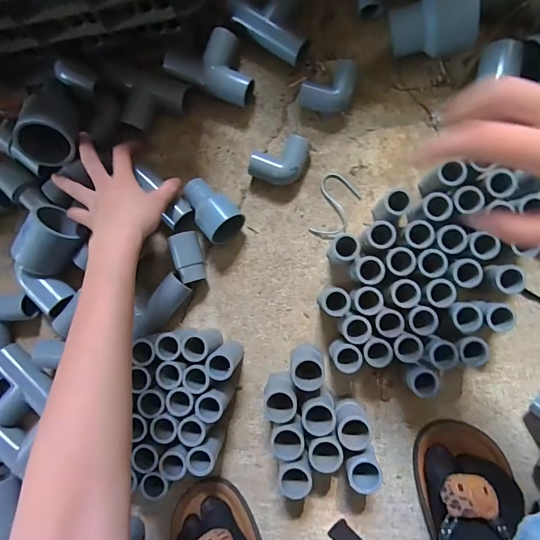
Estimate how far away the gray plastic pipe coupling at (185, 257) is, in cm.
42.1
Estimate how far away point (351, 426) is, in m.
0.365
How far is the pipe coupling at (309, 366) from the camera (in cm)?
38.5
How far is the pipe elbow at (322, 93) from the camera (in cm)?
40.6
